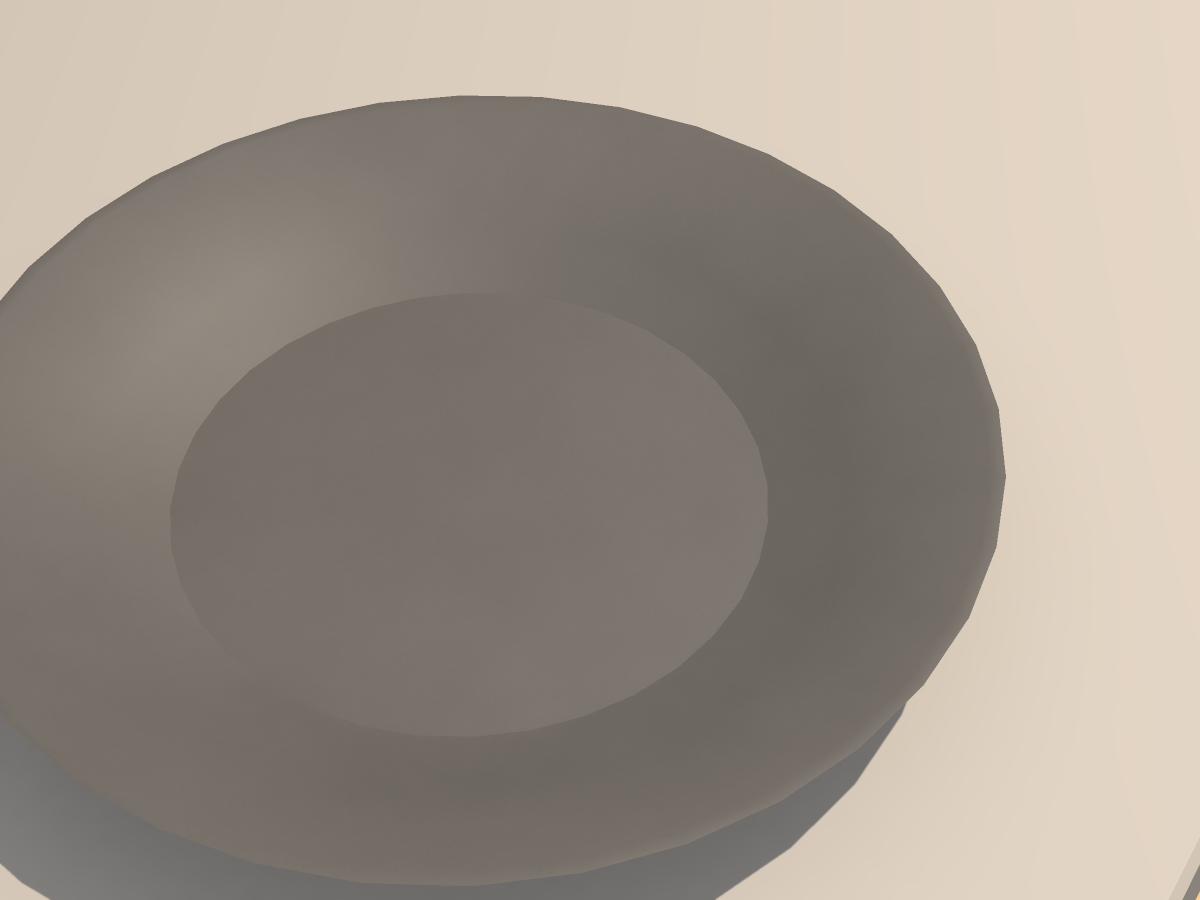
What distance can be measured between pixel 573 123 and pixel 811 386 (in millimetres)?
91

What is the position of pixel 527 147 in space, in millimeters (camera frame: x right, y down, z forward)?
(-17, -71, 559)

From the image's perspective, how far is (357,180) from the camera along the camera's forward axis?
1.819 feet

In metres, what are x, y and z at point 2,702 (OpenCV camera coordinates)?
(-0.110, 0.047, 0.442)

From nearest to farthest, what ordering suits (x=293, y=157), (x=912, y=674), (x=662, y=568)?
(x=912, y=674), (x=662, y=568), (x=293, y=157)

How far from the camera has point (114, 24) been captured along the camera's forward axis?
62.4 centimetres

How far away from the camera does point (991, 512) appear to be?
1.550 feet

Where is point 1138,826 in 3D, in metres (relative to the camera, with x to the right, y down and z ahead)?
(0.101, 0.071, 0.450)

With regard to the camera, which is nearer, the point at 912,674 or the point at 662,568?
the point at 912,674

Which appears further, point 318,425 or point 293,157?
point 293,157

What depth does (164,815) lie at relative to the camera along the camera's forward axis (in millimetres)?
424

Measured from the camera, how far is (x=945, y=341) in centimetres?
50.7

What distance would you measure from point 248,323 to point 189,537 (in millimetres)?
61

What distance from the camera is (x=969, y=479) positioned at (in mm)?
481

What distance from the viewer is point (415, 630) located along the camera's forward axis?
0.478 meters

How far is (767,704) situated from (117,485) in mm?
147

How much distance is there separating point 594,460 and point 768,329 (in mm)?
52

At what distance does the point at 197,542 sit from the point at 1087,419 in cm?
19.4

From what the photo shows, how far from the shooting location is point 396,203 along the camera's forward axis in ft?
1.818

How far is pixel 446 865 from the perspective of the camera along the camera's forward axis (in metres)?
0.418

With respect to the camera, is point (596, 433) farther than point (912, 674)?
Yes

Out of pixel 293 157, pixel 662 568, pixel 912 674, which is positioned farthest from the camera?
pixel 293 157

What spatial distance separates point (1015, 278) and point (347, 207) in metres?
0.155
